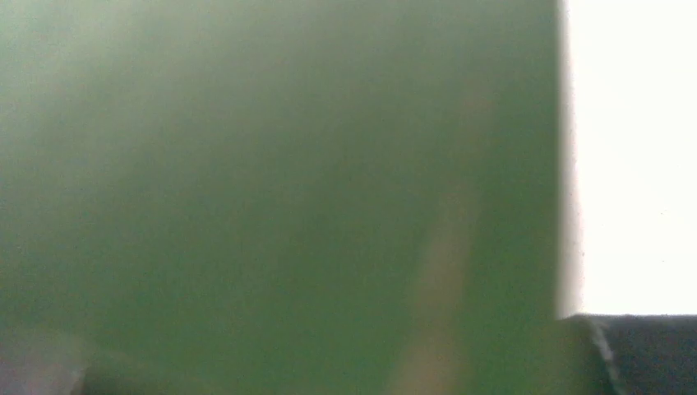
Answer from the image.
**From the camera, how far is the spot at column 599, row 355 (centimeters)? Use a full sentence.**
In this image, the depth of the spot at column 599, row 355 is roughly 3.1 cm.

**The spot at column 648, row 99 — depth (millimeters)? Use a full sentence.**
In camera coordinates, the spot at column 648, row 99 has a depth of 155 mm.

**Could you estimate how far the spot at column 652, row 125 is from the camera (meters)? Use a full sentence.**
Measured from the camera, the spot at column 652, row 125 is 0.154 m away.

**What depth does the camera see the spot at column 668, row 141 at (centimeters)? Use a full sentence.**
The z-distance from the camera to the spot at column 668, row 141 is 14.6 cm.

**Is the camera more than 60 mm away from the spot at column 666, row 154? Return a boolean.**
true

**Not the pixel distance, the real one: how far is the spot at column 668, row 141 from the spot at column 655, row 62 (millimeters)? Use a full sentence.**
Measured in 3D, the distance from the spot at column 668, row 141 to the spot at column 655, row 62 is 35 mm.

